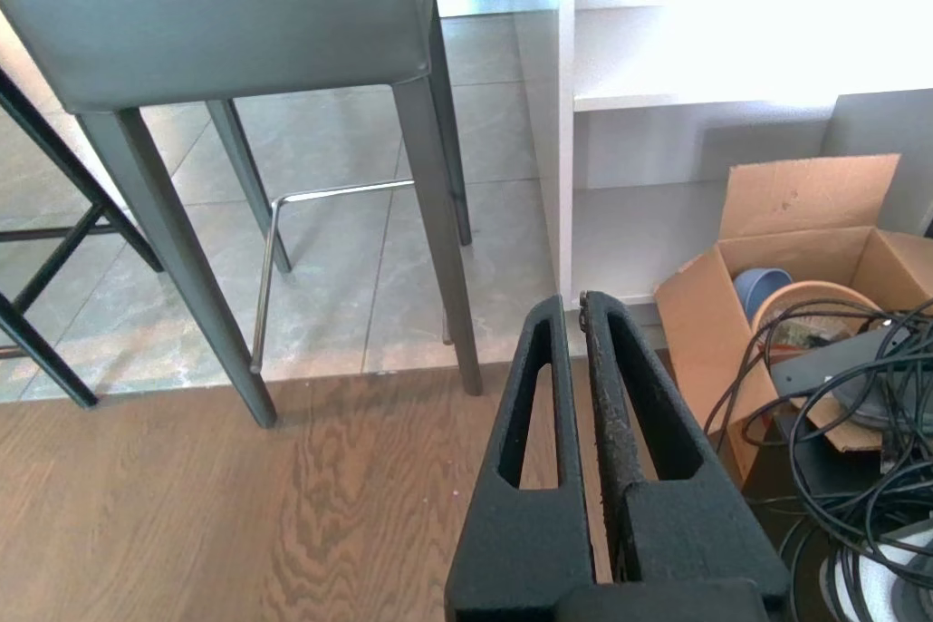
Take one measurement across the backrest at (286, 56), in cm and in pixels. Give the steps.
Physical size ≈ 37.2 cm
Endpoints: (32, 56), (428, 56)
Apparent size = 428 - 32 = 396 px
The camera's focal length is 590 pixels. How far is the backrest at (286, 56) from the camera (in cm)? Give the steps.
Distance = focal length * physical size / apparent size = 590 * 37.2 / 396 = 55.4 cm
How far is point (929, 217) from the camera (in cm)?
85.3
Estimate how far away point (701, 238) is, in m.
1.055
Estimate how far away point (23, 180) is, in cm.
149.7
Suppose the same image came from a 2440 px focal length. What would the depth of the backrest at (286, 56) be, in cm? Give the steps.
Distance = focal length * physical size / apparent size = 2440 * 37.2 / 396 = 229.2 cm
